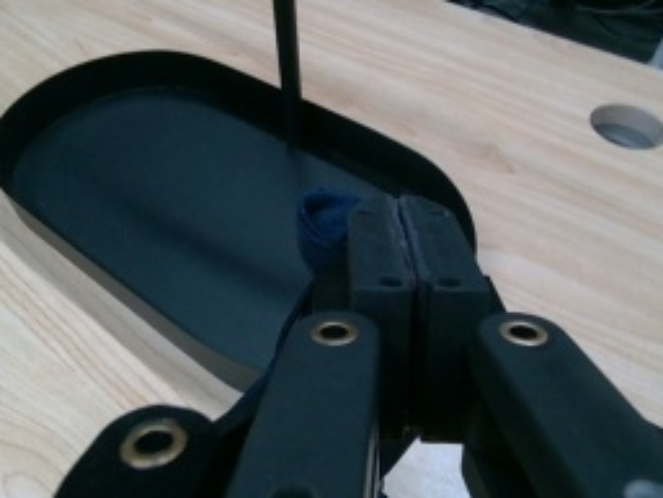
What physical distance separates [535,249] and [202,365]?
0.591ft

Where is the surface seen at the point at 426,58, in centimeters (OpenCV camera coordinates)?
(7.4, -14.7, 42.2)

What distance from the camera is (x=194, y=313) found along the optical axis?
10.86 inches

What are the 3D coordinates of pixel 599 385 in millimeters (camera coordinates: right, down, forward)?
(29, 15, 61)

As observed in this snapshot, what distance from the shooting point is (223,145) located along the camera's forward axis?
35.5cm

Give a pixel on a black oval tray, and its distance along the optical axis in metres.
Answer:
(63, 96), 0.371 metres

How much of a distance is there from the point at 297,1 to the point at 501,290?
0.334 meters

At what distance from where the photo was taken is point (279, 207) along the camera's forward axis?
0.319 m

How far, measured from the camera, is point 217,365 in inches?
9.45

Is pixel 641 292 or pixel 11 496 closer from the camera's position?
pixel 11 496

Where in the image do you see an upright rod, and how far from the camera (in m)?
(282,19), 0.283 m

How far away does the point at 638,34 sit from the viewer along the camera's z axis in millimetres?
1627

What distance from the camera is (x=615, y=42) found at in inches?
62.99

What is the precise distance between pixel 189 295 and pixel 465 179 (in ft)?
0.567

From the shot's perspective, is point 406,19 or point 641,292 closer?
point 641,292

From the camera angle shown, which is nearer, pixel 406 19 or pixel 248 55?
pixel 248 55

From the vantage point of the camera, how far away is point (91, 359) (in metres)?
0.263

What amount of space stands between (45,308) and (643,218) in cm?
32.3

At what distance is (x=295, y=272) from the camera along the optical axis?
0.947 feet
